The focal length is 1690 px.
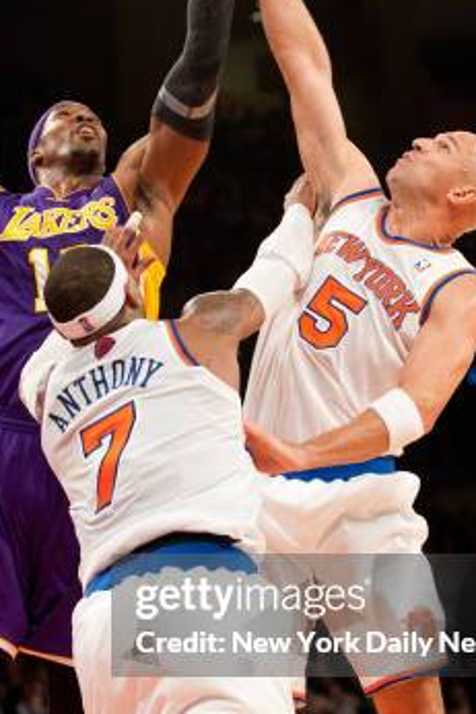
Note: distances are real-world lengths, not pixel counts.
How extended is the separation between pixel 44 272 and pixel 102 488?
1.26 meters

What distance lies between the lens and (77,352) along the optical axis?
188 inches

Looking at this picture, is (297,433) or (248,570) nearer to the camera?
(248,570)

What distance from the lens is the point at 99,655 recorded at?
4431 millimetres

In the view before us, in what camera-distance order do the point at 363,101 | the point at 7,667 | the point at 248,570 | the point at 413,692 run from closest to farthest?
the point at 248,570, the point at 413,692, the point at 7,667, the point at 363,101

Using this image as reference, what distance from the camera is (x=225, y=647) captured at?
14.4 ft

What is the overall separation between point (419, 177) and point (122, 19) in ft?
53.8

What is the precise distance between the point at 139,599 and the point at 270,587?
0.41 meters

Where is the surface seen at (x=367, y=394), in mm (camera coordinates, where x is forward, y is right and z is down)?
(5695, 437, 125)

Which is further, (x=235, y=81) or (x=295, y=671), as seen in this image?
(x=235, y=81)

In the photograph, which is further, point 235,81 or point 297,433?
point 235,81

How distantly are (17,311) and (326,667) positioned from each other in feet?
5.92

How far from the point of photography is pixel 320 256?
5.82 m

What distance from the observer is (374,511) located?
17.9ft

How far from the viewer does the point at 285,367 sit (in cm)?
570

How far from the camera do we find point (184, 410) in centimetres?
462

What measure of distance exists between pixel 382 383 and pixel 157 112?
1.24 meters

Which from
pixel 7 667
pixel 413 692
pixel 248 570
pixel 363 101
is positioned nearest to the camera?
pixel 248 570

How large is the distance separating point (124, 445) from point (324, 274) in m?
1.40

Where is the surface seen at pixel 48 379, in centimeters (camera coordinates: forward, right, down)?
(484, -54, 7)

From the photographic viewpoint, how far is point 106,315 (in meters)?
4.68

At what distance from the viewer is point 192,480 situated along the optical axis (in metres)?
4.57

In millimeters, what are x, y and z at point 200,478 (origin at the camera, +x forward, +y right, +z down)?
(4577, -101, 330)
